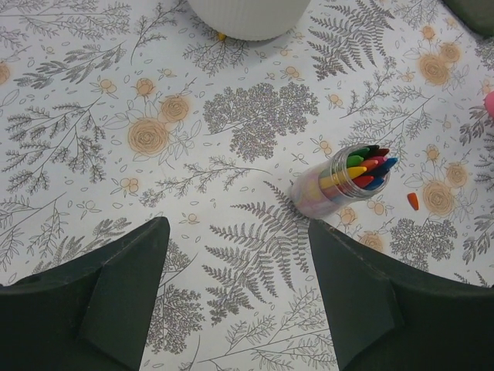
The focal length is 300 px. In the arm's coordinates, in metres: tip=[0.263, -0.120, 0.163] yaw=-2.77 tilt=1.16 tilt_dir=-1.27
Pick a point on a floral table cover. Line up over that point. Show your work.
Floral table cover: pixel (140, 117)
Where the gripper would land: (212, 248)
Gap right in the picture ≈ -0.078 m
Gap up in the picture ≈ 0.128 m
Picture right, in the arm's axes = (cos(yaw), sin(yaw)) = (cos(-2.77), sin(-2.77)) = (-0.932, -0.363)
Picture up, in the arm's axes = (-sin(yaw), cos(yaw)) = (0.363, -0.932)
Move = gap right × picture right + gap up × picture up = -0.078 × (-0.932, -0.363) + 0.128 × (0.363, -0.932) = (0.119, -0.091) m
Goal = tip + move = (0.263, -0.120) + (0.119, -0.091) = (0.382, -0.211) m
Length of the move = √(0.119² + (-0.091)²) = 0.150 m
Lined up to begin with (within 0.02 m)? 0.150 ≥ 0.02, so no
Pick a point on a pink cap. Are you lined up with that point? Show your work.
Pink cap: pixel (489, 100)
Where the gripper would land: (212, 248)
Gap right in the picture ≈ 0.348 m
Gap up in the picture ≈ 0.193 m
Picture right, in the arm's axes = (cos(yaw), sin(yaw)) = (cos(-2.77), sin(-2.77)) = (-0.932, -0.363)
Picture up, in the arm's axes = (-sin(yaw), cos(yaw)) = (0.363, -0.932)
Move = gap right × picture right + gap up × picture up = 0.348 × (-0.932, -0.363) + 0.193 × (0.363, -0.932) = (-0.254, -0.306) m
Goal = tip + move = (0.263, -0.120) + (-0.254, -0.306) = (0.009, -0.426) m
Length of the move = √((-0.254)² + (-0.306)²) = 0.398 m
Lined up (within 0.02 m)? 0.398 ≥ 0.02, so no
